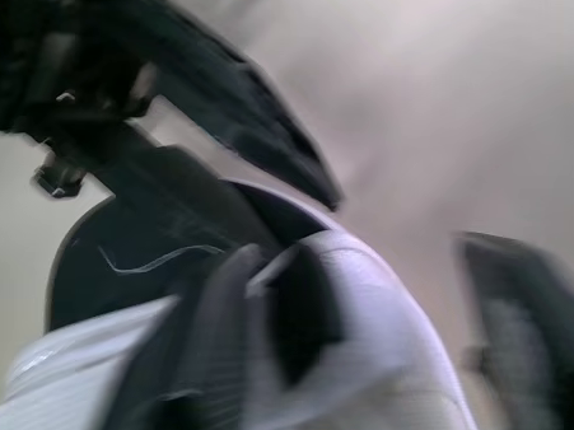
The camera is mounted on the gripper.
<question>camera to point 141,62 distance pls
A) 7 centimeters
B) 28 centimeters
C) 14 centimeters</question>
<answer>C</answer>
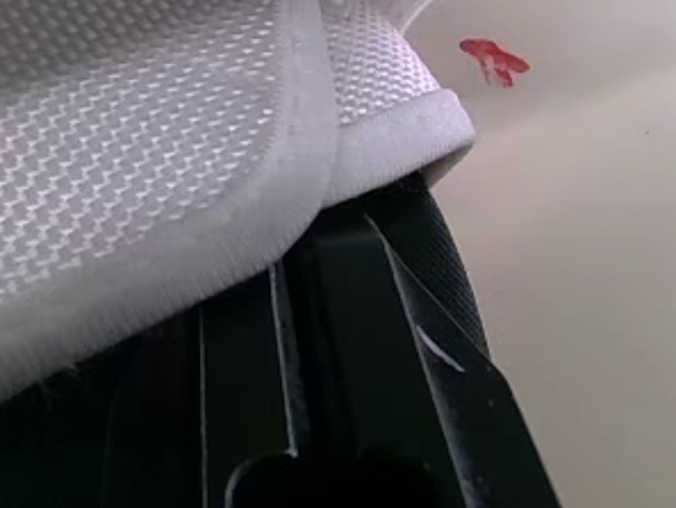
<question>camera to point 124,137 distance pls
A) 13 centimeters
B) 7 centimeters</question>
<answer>B</answer>
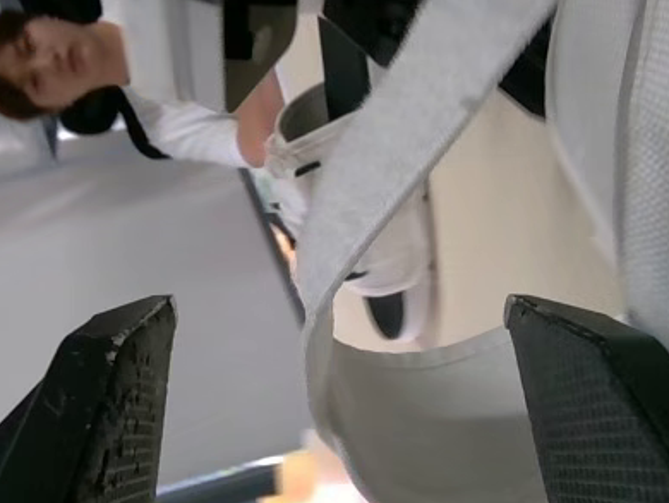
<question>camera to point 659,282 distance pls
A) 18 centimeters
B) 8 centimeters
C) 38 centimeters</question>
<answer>B</answer>
